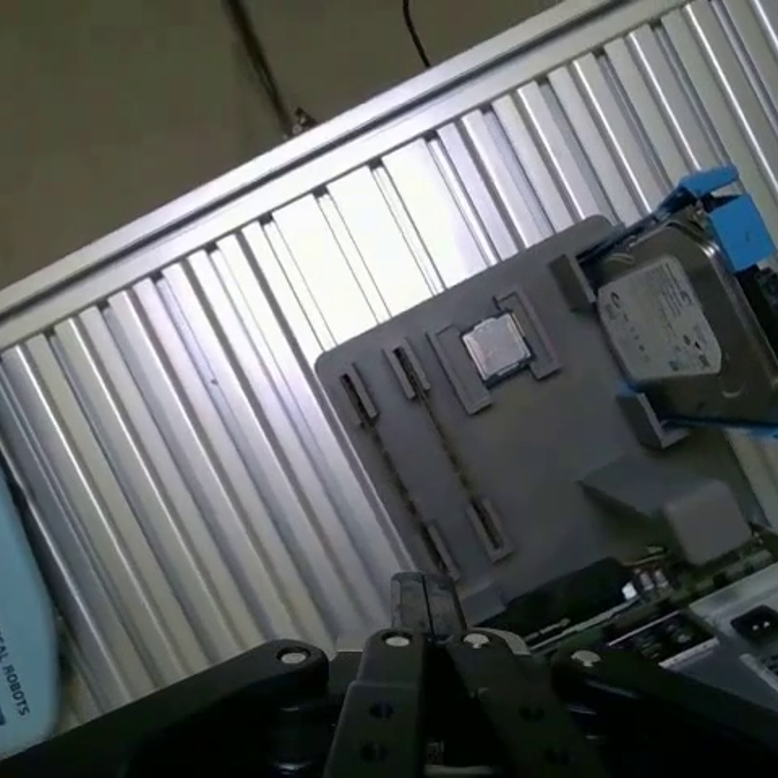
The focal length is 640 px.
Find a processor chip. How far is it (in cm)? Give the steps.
Pixel: (496, 344)
Edge pixels: (471, 359), (522, 333)
Span in the image = sqrt((522 - 471)**2 + (359 - 333)**2) = 57 px
Actual span ~ 3.4 cm
Depth = focal length * actual span / span in the image = 640 * 3.4 / 57 = 38.2 cm
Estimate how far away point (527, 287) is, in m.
0.398
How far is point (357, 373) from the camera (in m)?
0.395
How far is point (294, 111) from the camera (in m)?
1.208
